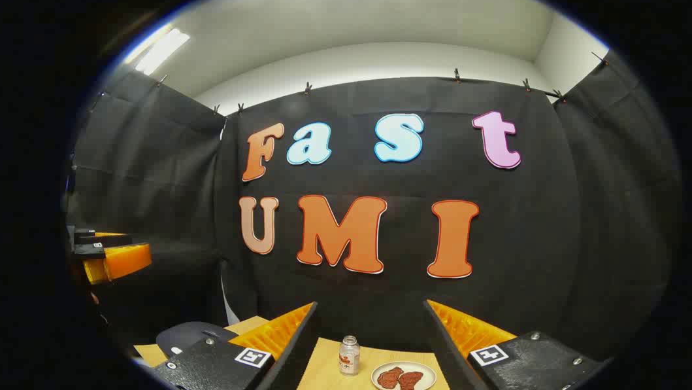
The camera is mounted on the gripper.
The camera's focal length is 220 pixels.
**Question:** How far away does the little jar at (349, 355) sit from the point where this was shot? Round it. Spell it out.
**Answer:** forty-four centimetres

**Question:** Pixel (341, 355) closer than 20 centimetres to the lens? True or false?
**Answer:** false

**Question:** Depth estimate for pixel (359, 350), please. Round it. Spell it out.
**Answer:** forty-six centimetres

